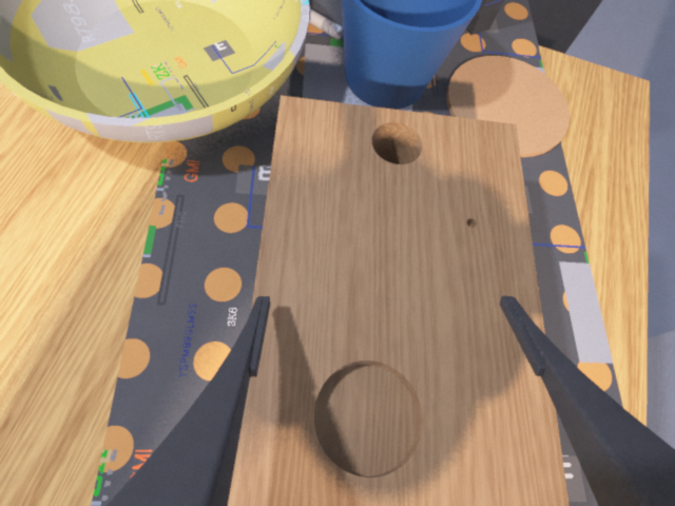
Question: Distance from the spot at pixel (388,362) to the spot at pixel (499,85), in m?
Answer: 0.25 meters

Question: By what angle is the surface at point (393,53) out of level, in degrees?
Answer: 80°

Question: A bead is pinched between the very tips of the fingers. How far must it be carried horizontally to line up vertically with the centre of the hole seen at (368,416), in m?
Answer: 0.04 meters

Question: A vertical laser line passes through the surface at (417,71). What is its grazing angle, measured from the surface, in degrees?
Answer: 10°

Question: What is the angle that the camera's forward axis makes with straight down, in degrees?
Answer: 25°

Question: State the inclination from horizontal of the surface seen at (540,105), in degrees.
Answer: 0°

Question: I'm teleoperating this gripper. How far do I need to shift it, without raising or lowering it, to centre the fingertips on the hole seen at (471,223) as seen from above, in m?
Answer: 0.06 meters

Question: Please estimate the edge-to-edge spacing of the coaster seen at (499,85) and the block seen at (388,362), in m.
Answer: 0.04 meters

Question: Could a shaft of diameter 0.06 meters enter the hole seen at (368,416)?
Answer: Nope

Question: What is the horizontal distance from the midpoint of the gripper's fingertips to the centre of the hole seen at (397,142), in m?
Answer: 0.09 meters

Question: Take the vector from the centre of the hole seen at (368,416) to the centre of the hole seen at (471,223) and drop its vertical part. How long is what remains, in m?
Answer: 0.10 meters

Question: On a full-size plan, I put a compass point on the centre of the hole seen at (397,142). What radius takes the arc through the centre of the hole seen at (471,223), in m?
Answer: 0.05 meters

